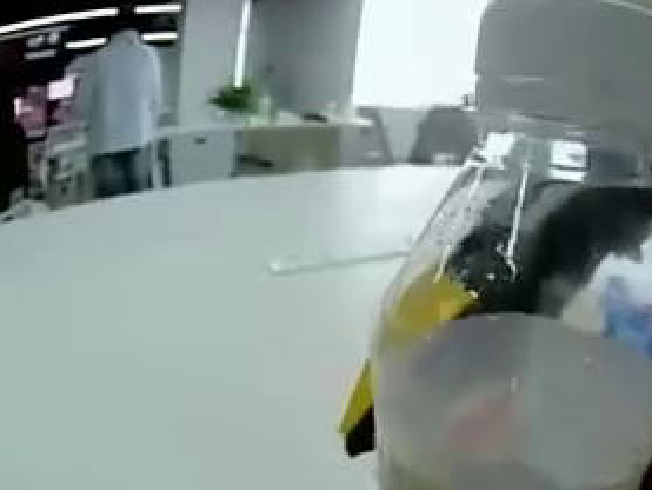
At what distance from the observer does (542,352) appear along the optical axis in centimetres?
6.0

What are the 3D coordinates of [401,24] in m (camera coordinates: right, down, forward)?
(0.501, -1.880, 3.958)

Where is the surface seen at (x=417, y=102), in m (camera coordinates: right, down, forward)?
(0.665, -1.139, 3.836)

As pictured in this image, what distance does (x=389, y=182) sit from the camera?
971 mm

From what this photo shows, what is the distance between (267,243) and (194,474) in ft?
1.213

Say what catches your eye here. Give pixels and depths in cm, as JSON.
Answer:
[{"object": "bottle", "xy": [521, 462], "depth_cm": 6.1}, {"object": "table", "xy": [97, 439], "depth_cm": 24.0}]

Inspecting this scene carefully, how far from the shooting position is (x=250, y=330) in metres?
0.356

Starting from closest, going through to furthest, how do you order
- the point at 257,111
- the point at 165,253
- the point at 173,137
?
the point at 165,253
the point at 173,137
the point at 257,111

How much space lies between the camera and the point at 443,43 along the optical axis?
11.649ft

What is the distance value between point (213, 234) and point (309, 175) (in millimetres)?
463

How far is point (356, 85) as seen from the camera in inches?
178.01

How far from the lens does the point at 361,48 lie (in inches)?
174.63

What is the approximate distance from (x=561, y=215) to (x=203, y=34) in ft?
19.286

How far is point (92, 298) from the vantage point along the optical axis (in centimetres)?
43.2

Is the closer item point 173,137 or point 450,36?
point 173,137

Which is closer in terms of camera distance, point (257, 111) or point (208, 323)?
point (208, 323)

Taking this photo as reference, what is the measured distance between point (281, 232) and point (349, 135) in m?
2.966

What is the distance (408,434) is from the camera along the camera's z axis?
0.075 metres
